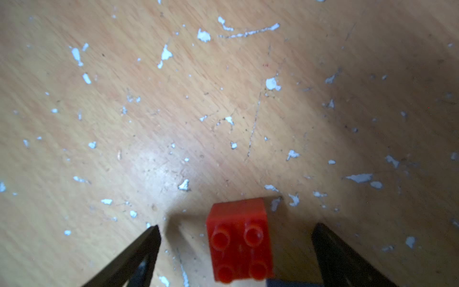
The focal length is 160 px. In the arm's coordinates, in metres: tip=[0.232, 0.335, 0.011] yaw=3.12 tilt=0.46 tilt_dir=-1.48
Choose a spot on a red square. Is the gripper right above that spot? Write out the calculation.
Red square: at (239, 242)
Spot straight below the gripper: (233, 233)
Offset right in the image ~ 0.004 m
Offset up in the image ~ 0.004 m
Image right, in the arm's axes = (cos(yaw), sin(yaw)) = (cos(3.12), sin(3.12)) = (-1.000, 0.022)
Image up, in the arm's axes = (-sin(yaw), cos(yaw)) = (-0.022, -1.000)
Move = offset right * image right + offset up * image up = 0.004 * (-1.000, 0.022) + 0.004 * (-0.022, -1.000) = (-0.004, -0.004) m
Target = tip + move = (0.232, 0.335) + (-0.004, -0.004) = (0.228, 0.331) m
Distance to move = sqrt((-0.004)**2 + (-0.004)**2) = 0.006 m
Lined up (within 0.02 m)? 0.006 < 0.02, so yes
